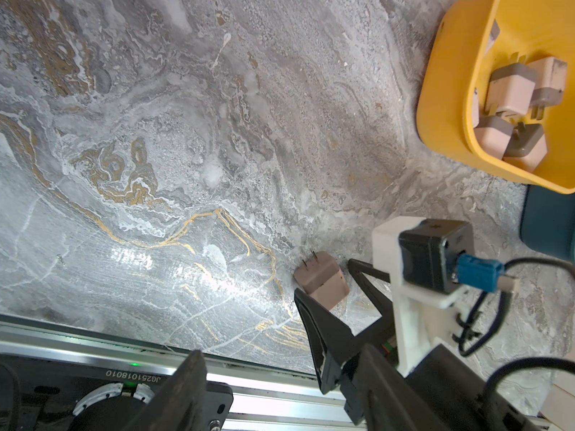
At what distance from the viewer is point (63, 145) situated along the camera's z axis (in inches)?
6.43

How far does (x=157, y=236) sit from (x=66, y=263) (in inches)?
2.53

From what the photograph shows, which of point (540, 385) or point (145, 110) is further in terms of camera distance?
point (540, 385)

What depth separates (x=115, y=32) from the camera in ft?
0.54

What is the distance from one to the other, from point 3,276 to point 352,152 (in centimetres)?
29.3

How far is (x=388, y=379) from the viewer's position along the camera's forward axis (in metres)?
0.07

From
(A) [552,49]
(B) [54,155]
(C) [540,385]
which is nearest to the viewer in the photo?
(B) [54,155]

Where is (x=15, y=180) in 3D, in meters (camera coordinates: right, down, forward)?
(-0.181, -0.022, 0.157)

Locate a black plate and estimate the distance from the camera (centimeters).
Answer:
(55, 376), 18.4 centimeters

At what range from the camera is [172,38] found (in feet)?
0.57

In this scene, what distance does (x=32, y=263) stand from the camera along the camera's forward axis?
0.17 metres

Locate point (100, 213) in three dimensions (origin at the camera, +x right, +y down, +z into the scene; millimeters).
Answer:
(-140, -2, 178)

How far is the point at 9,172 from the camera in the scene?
0.16 m

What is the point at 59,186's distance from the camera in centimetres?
16.6

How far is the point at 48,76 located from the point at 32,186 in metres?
0.07

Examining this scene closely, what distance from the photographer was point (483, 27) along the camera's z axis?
0.641 feet

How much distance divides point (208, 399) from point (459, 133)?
32.6cm

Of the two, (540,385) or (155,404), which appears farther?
(540,385)
